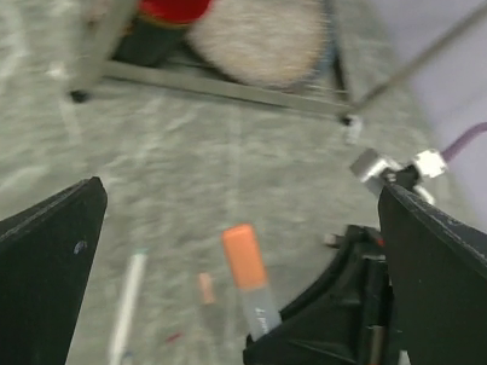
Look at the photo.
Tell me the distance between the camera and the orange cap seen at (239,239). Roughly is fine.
0.33 meters.
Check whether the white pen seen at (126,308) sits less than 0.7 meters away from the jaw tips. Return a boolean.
True
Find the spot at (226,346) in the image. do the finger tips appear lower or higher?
Higher.
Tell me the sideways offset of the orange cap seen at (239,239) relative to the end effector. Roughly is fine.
Left 0.01 meters.
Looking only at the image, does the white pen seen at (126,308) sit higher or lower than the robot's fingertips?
Lower.
